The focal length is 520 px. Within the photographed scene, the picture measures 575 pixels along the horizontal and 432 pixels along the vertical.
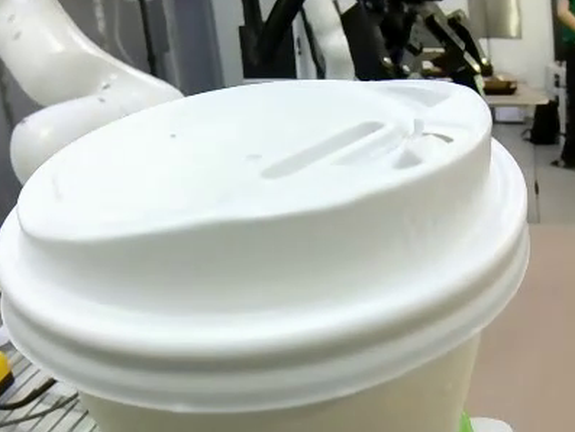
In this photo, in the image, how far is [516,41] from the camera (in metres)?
5.700

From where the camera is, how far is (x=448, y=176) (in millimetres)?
67

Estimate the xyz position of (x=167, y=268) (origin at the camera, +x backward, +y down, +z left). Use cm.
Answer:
(-6.3, 0.6, 1.4)

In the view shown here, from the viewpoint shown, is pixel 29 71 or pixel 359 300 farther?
pixel 29 71

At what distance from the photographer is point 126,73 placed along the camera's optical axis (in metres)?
0.637

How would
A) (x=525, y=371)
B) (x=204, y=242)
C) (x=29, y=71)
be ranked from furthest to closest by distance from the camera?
1. (x=29, y=71)
2. (x=525, y=371)
3. (x=204, y=242)

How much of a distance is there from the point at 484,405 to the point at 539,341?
115 mm

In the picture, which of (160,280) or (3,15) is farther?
(3,15)

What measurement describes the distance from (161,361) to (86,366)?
13mm

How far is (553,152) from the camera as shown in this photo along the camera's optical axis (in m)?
4.429

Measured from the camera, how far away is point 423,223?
0.216ft

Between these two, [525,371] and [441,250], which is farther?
[525,371]

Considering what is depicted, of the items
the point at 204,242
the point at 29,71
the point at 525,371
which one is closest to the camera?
the point at 204,242

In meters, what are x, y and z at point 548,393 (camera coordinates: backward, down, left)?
(-0.395, 0.147, -0.224)

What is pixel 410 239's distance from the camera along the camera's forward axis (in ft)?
0.213

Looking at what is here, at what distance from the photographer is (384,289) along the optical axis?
0.064 m

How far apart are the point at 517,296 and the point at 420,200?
54.9cm

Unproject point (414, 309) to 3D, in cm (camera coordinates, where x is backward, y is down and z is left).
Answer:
(-6.2, 1.1, -1.5)

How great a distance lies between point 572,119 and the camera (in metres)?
3.946

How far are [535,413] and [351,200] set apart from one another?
40.2 centimetres

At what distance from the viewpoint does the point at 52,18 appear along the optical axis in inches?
24.09
